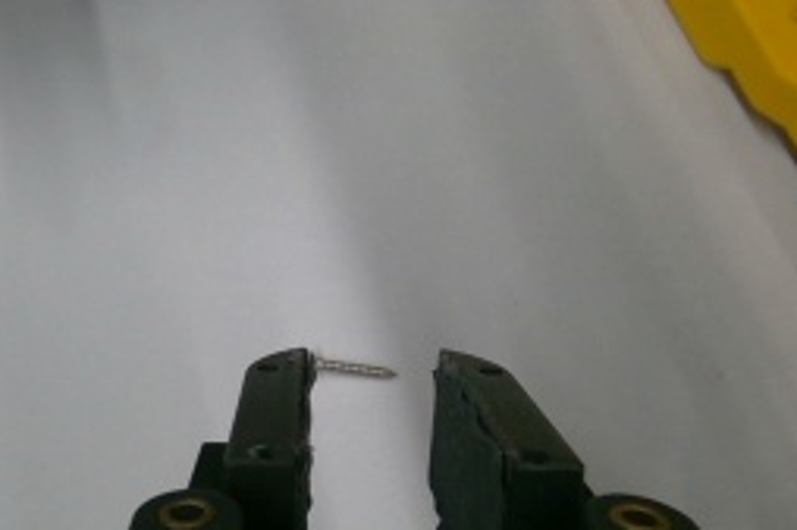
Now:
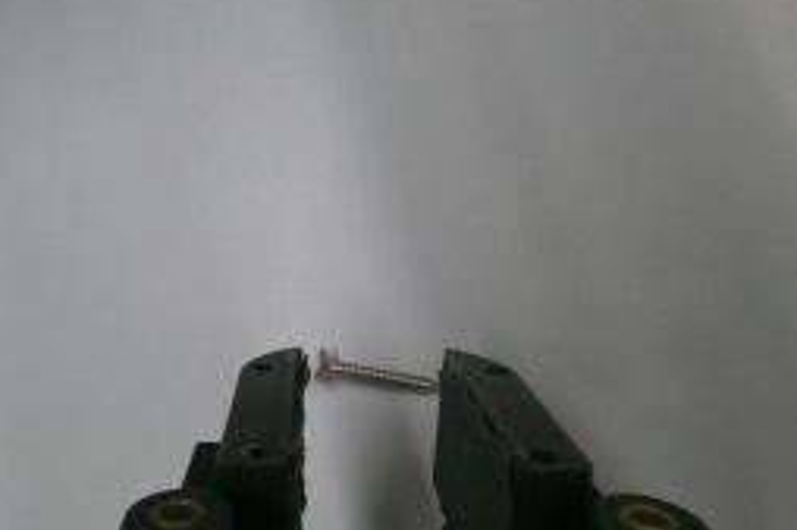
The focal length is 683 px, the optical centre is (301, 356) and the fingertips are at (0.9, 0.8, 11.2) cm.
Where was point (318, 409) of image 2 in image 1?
[319, 409]
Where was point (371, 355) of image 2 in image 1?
[349, 353]
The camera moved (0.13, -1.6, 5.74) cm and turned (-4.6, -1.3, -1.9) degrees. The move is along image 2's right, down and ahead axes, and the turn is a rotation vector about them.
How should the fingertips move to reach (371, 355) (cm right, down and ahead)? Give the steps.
In image 1: (349, 353)
Lens distortion: small
Corrected for the turn = (349, 353) rotated by (4.6, 1.3, 1.9) degrees = (366, 300)
Disparity in y = 300 - 355 = -55 px
Pixels from centre = 300 - 356 = -56 px
Depth = (focal length × move down - pixels from centre × move ahead) / disparity = (683 × (-1.6) - (-56) × 5.74) / (-55) = (-1092.8 - (-321.44)) / (-55) = -771.36 / (-55) = 14.0 cm
Right of the camera = (x - centre x) × depth / focal length = (371 - 301) × 14.0 / 683 = 1.4 cm
Down from the camera = (y - centre y) × depth / focal length = (355 - 356) × 14.0 / 683 = 0.0 cm
From the fingertips = (right, down, depth) - fingertips = (1.4, 0.0, 14.0) - (0.9, 0.8, 11.2) = (0.5, -0.8, 2.8) cm
Between the fingers? no
